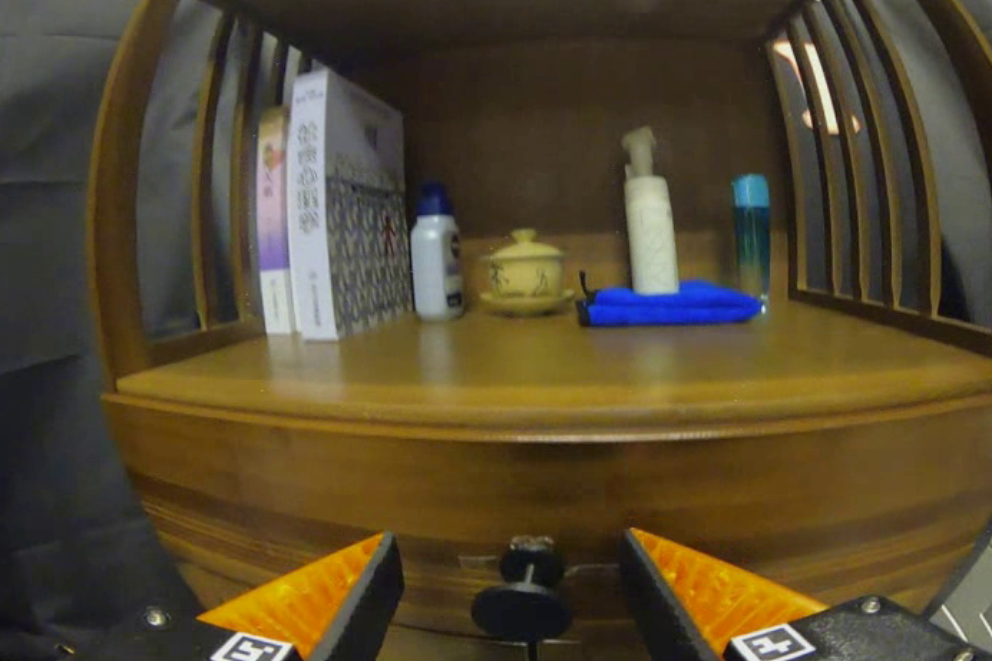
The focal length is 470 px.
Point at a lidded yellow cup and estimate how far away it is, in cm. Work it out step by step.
Position in the image: (523, 271)
Edge pixels: (483, 272), (564, 272)
Size in pixels = 564 − 483 = 81 px
Actual size ≈ 6.8 cm
Distance from the camera = focal length × actual size / size in pixels = 470 × 6.8 / 81 = 39.5 cm
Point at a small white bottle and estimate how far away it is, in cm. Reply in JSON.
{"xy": [436, 254], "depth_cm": 38.5}
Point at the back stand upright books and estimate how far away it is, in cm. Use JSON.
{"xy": [333, 215], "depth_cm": 32.5}
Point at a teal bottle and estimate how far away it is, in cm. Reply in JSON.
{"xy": [751, 230], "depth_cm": 37.5}
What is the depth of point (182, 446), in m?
0.209
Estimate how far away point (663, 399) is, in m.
0.179
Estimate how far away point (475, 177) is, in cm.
49.4
